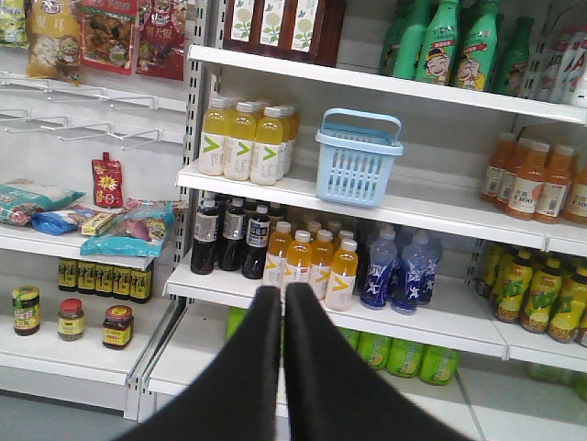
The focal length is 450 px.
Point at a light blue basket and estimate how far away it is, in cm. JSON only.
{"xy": [358, 155], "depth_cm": 89.1}
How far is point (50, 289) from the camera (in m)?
1.503
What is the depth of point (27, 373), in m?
1.205
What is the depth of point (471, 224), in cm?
94.4
